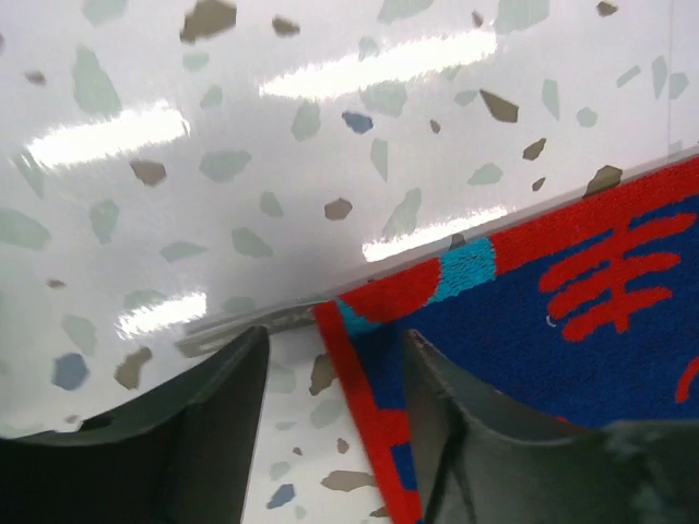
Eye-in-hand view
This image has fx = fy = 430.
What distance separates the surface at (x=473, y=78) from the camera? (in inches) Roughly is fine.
6 inches.
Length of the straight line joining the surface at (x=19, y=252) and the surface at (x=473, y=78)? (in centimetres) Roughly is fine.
17 centimetres.
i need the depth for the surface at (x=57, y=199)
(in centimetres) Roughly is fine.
14 centimetres.
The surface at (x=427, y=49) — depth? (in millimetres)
147 millimetres.
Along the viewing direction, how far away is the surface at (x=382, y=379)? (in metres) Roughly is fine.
0.18 metres.
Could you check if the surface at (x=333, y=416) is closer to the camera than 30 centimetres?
Yes.
